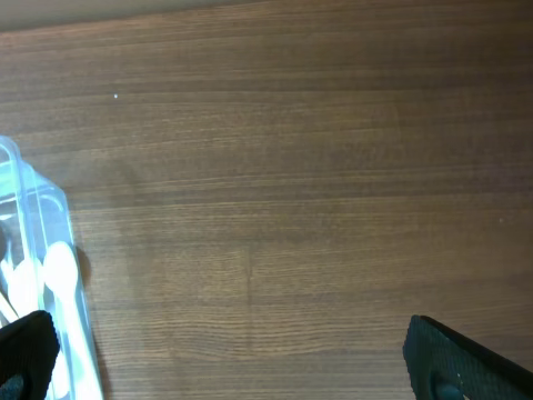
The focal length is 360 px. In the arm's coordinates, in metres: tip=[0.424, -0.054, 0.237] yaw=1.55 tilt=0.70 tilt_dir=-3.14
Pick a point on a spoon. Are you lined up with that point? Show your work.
Spoon: at (59, 262)
Spot straight below the gripper: (236, 309)
Gap right in the image: about -0.169 m
Gap up in the image: about 0.040 m
Image right, in the arm's axes = (cos(yaw), sin(yaw)) = (cos(1.55), sin(1.55)) = (0.021, 1.000)
Image up, in the arm's axes = (-sin(yaw), cos(yaw)) = (-1.000, 0.021)
Move = gap right * image right + gap up * image up = -0.169 * (0.021, 1.000) + 0.040 * (-1.000, 0.021) = (-0.044, -0.168) m
New position = tip + move = (0.424, -0.054) + (-0.044, -0.168) = (0.380, -0.222) m
Distance to move = sqrt((-0.044)^2 + (-0.168)^2) = 0.174 m
Lined up (within 0.02 m)? 0.174 >= 0.02, so no
